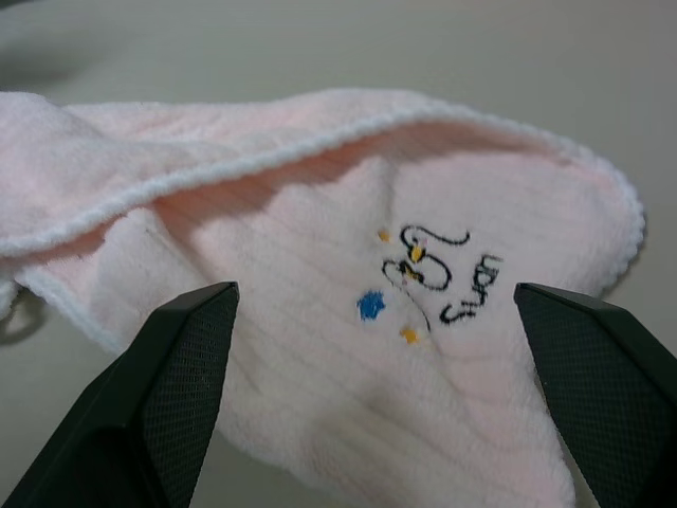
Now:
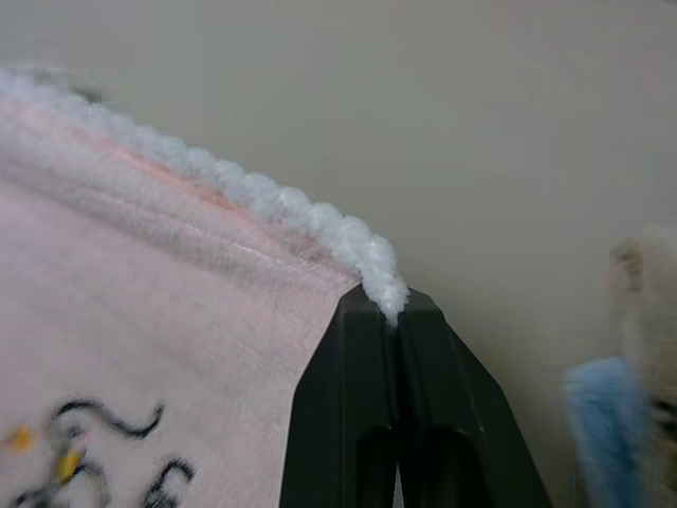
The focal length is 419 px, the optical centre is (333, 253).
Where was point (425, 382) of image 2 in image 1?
on the gripper
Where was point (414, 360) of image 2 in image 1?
on the gripper
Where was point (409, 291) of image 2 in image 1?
on the gripper
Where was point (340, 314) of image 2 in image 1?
on the gripper
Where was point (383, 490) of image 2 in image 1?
on the gripper
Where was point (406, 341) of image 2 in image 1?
on the gripper
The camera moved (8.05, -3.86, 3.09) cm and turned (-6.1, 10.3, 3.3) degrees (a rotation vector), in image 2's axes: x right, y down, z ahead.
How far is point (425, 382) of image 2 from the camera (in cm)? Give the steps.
In image 1: it moves with the camera, so can't triangulate
Estimated depth ≈ 6.5 cm
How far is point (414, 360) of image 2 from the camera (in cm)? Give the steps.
In image 1: it moves with the camera, so can't triangulate
Estimated depth ≈ 6.8 cm
